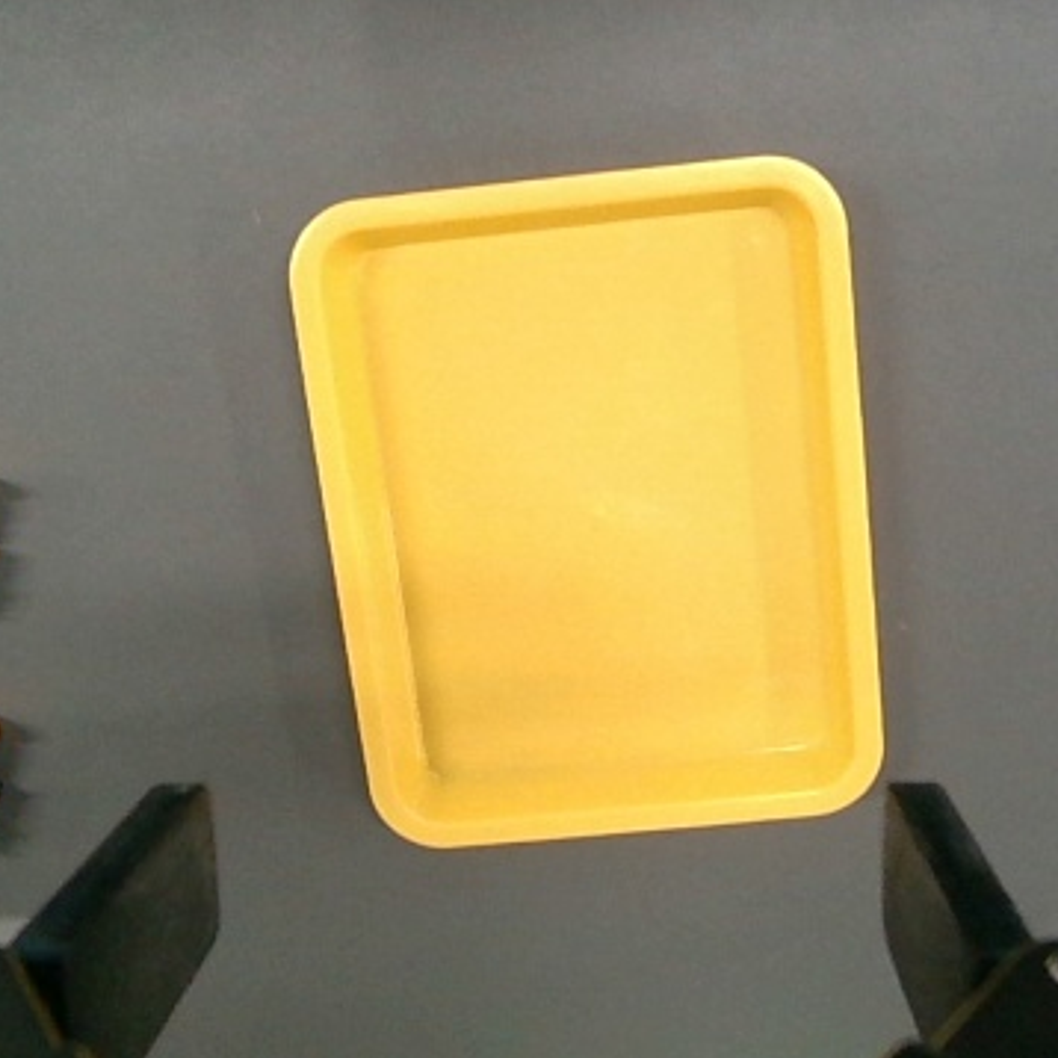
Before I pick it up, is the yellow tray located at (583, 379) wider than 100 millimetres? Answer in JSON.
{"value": true}

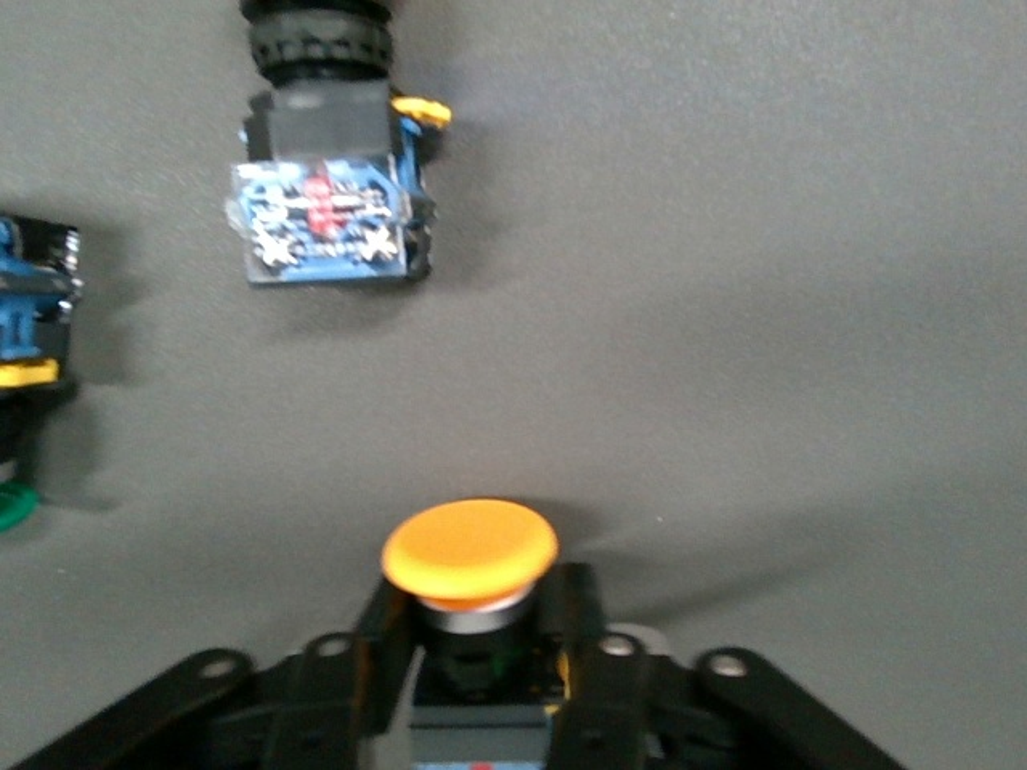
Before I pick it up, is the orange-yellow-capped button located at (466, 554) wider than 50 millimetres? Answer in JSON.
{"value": false}

